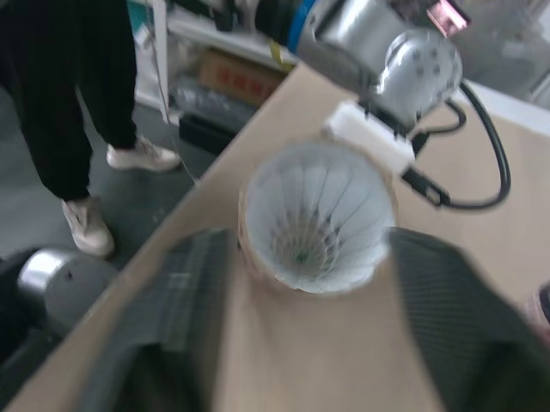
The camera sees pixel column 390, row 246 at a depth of 96 millimetres.
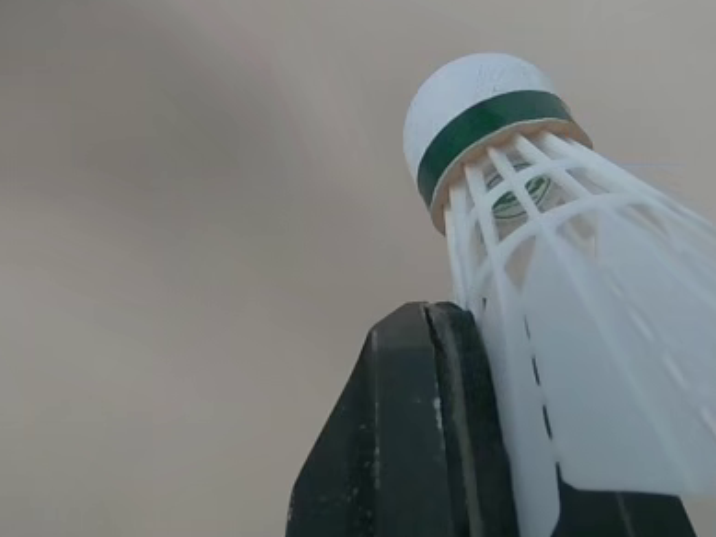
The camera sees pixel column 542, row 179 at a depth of 95 millimetres.
